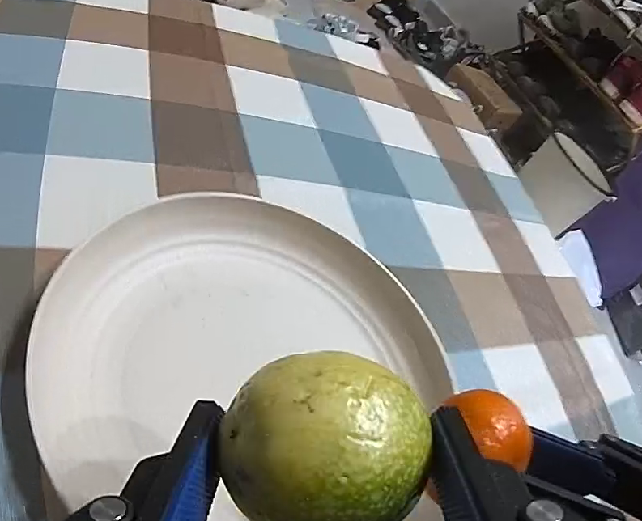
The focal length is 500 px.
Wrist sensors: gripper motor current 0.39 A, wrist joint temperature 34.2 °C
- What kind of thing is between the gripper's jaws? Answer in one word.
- Fruit
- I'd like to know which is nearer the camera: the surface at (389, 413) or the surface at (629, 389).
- the surface at (389, 413)
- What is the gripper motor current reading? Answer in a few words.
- 0.39 A
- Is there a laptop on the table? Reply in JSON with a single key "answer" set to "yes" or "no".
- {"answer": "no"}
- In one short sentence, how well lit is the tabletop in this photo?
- The tabletop is well lit and easy to see.
